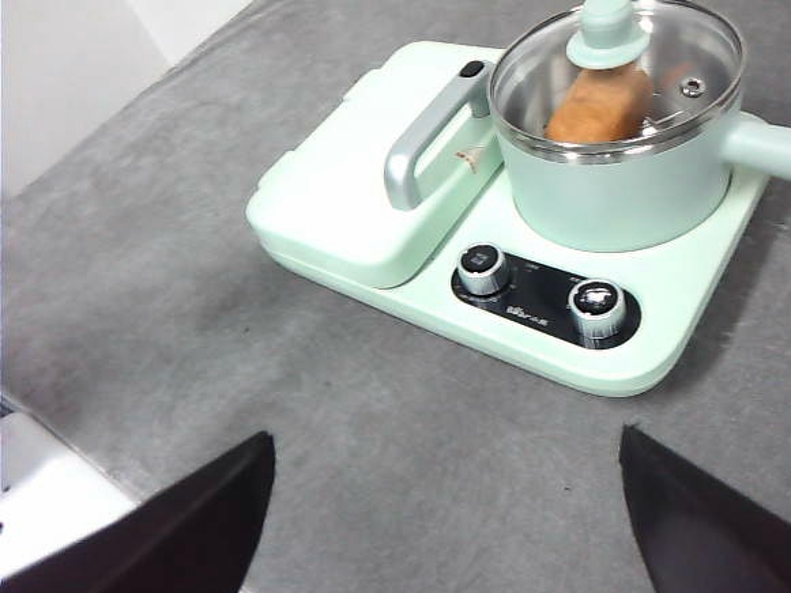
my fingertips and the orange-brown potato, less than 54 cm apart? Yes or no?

Yes.

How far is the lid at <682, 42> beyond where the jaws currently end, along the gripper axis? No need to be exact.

About 33 cm.

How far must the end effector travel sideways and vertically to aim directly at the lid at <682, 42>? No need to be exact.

Right 15 cm, up 8 cm.

